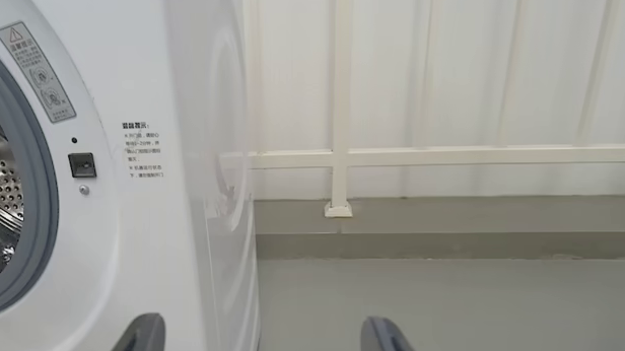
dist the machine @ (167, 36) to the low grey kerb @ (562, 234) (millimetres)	1100
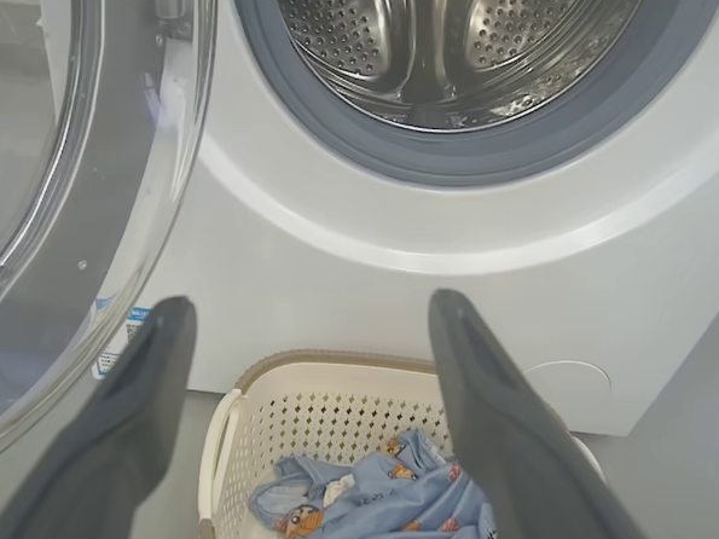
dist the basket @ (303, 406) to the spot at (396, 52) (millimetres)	329
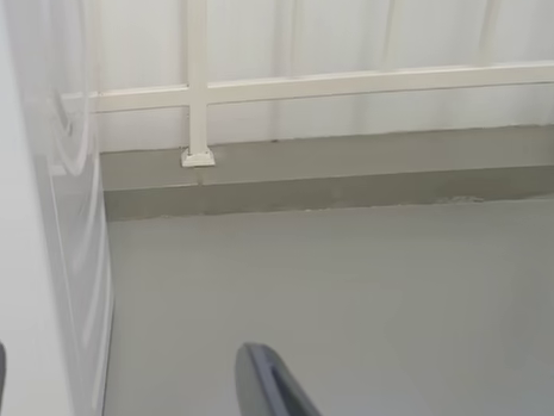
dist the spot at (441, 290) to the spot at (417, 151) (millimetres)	422
